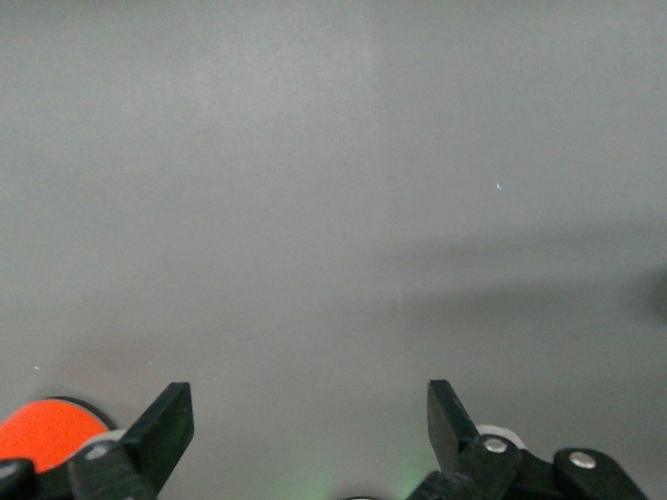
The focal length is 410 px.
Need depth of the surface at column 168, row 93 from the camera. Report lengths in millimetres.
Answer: 501 millimetres.
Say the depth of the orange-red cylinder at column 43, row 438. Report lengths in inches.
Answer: 24.4 inches.
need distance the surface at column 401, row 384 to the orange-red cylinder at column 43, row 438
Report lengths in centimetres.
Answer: 55.7 centimetres.
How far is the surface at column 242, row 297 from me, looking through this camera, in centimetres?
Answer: 56.5 centimetres.
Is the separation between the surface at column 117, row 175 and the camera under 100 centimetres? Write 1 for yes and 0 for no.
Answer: 1
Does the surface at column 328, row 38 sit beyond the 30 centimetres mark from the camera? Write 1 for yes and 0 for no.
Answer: 1
